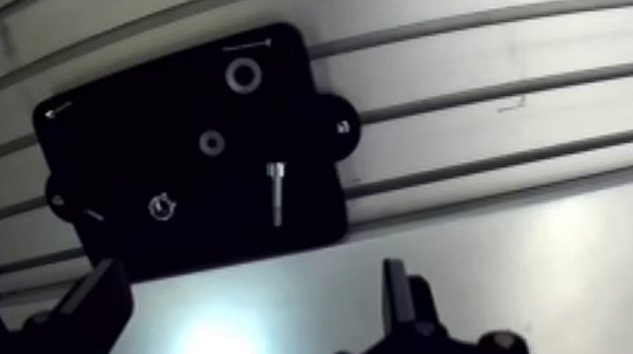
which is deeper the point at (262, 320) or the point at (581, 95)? point at (262, 320)
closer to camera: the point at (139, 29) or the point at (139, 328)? point at (139, 29)
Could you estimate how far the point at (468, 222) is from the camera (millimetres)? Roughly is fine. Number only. 354
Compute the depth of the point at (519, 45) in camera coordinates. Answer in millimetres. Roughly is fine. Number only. 317
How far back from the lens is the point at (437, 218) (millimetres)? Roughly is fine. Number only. 358
